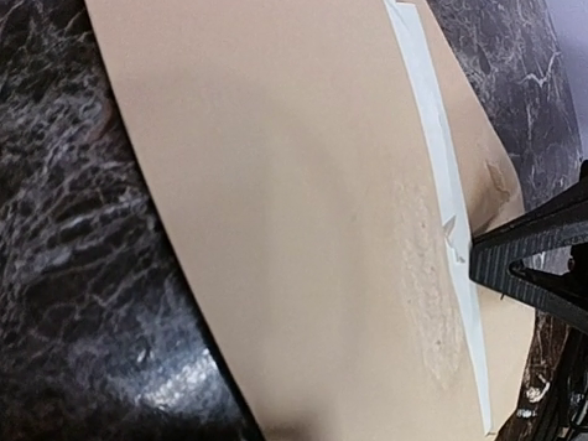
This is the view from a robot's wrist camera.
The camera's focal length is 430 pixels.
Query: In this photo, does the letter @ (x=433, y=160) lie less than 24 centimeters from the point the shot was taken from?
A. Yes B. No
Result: A
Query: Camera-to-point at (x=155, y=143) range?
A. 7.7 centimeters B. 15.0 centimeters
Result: A
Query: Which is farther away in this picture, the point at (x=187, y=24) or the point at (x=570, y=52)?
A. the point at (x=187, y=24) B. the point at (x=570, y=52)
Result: B
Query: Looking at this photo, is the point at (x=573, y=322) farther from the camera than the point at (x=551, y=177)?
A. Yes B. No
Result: B
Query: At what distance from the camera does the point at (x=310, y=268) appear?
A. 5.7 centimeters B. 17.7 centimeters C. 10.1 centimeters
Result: C
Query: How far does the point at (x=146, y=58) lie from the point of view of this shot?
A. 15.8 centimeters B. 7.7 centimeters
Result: B
